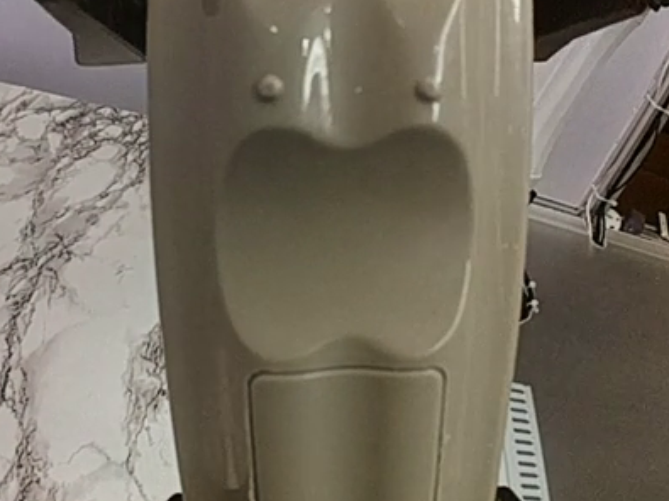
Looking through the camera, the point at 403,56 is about 5.9 centimetres away.
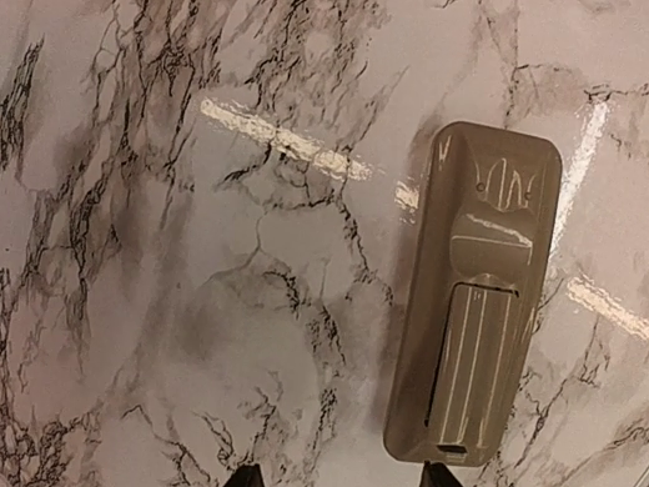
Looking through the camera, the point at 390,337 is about 16.3 centimetres away.
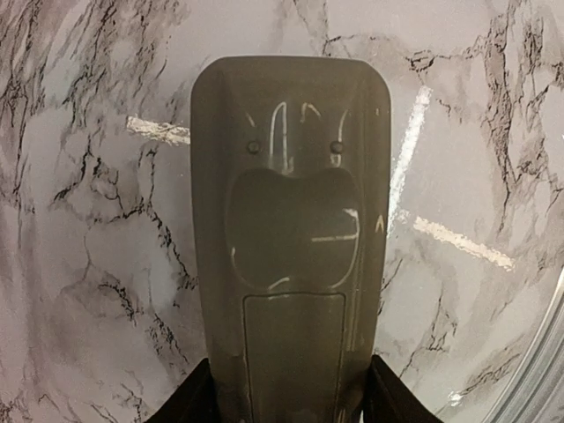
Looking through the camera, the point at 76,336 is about 10.5 centimetres away.
